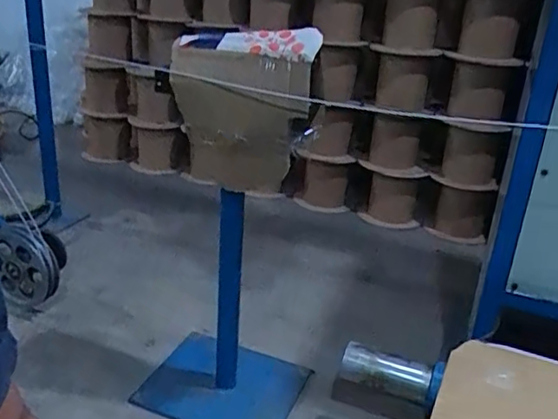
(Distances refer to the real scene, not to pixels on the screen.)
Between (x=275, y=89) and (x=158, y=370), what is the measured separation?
1044 millimetres

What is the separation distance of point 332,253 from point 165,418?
1.39 metres

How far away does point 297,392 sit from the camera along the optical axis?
5.791 ft

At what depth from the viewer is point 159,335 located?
6.487 ft

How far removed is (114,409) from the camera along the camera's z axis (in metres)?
1.71

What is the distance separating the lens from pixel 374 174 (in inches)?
114.60

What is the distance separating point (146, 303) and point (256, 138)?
1098 mm

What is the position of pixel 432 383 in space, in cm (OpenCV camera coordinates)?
(39.3, 44.4, 143.9)

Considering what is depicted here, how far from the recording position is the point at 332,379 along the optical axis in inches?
69.03

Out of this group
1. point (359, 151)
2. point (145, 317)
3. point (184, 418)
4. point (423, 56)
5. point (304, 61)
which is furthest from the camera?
point (359, 151)

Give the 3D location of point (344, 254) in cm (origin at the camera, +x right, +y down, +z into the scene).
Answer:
(32.2, 22.4, 277.6)

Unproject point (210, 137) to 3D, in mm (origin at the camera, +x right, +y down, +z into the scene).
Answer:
(-163, -174, 1353)

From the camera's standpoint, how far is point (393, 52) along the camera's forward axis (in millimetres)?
2437

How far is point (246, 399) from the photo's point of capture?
1734mm

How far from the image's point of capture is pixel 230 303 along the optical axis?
1.60 metres

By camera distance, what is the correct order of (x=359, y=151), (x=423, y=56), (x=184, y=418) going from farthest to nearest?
(x=359, y=151), (x=423, y=56), (x=184, y=418)

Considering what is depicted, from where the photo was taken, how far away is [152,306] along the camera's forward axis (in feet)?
7.01

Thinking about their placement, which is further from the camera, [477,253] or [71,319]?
[477,253]

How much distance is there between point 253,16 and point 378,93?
68.0 centimetres

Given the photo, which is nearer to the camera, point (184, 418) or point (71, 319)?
point (184, 418)

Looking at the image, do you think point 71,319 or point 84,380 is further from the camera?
point 71,319

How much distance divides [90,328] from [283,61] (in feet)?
4.24

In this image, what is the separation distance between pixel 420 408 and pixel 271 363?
0.57 metres
